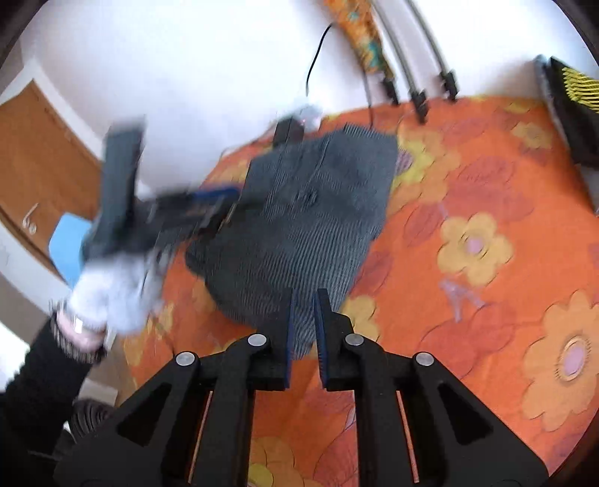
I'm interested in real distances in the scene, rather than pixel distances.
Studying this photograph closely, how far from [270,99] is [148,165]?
107.0 cm

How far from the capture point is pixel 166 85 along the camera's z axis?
50.9 centimetres

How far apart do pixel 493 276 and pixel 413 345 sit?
0.087 metres

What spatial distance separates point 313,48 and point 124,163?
1.219 ft

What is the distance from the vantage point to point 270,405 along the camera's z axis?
0.568 feet

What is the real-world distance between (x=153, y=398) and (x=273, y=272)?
16.0cm

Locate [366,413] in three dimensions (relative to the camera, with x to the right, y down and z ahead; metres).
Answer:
(0.017, 0.046, 0.046)

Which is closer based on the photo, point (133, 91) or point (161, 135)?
point (133, 91)

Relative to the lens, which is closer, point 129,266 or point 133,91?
point 129,266

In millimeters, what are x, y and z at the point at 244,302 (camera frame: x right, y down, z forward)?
(-53, 62, 210)

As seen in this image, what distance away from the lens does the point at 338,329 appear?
8.6 centimetres

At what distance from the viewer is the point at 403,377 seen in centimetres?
6.1

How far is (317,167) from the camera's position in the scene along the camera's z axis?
0.268 meters

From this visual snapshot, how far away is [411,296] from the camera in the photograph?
17.2 cm

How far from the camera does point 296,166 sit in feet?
0.934

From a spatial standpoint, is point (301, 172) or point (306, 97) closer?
point (301, 172)

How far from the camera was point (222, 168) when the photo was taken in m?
0.662
